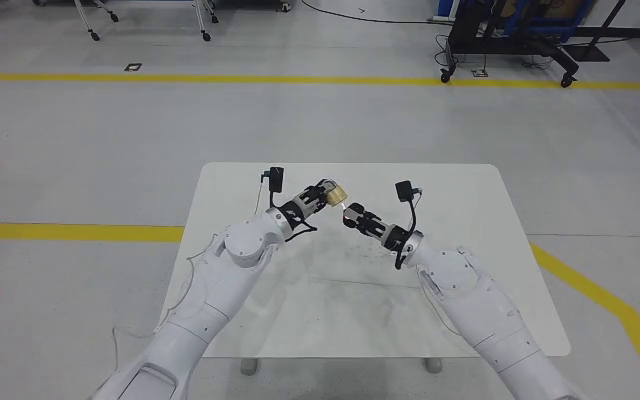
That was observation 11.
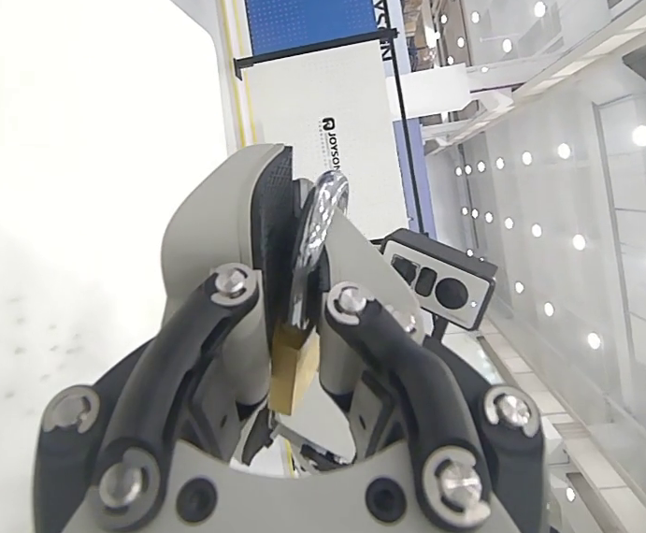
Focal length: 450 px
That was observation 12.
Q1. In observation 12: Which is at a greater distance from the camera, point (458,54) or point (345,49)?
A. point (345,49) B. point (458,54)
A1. B

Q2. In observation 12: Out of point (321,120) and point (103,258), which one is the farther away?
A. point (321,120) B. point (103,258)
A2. A

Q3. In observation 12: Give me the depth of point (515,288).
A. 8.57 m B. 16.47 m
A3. A

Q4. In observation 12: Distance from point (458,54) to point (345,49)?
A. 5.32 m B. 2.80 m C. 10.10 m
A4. A

